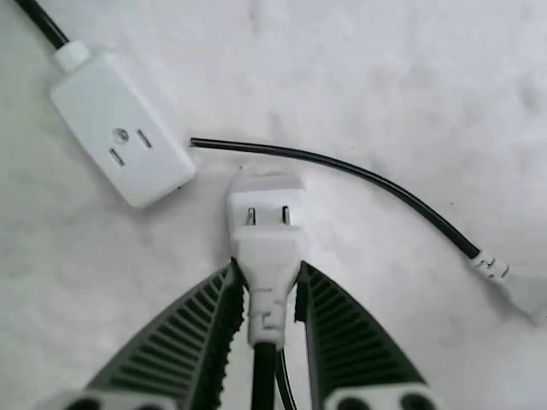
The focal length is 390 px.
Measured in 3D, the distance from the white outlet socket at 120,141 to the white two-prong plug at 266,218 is 58 millimeters.
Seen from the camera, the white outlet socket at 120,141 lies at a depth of 132 millimeters.
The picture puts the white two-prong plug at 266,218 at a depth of 147 millimeters.
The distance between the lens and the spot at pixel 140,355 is 88 millimeters.
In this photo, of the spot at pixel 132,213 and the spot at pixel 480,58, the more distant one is the spot at pixel 132,213.
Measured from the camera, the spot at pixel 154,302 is 175 millimeters away.
